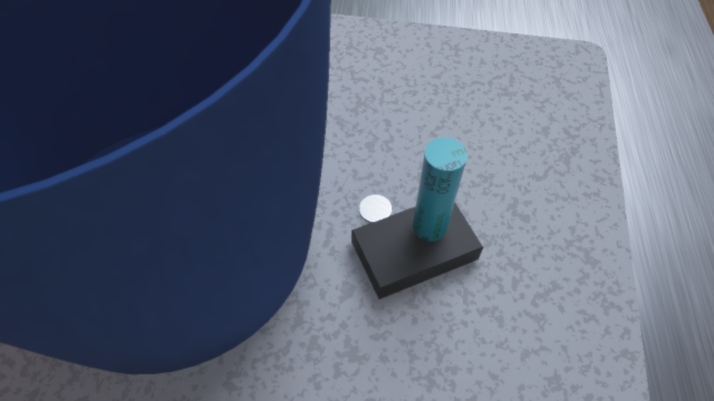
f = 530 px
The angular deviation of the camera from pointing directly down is 33 degrees.
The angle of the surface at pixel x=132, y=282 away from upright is 5 degrees.
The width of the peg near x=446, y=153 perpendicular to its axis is 2 cm.
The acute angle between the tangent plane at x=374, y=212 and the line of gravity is 90 degrees.
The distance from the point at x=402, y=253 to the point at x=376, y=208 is 4 cm.
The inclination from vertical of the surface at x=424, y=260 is 90 degrees.
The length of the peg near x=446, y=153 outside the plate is 7 cm.
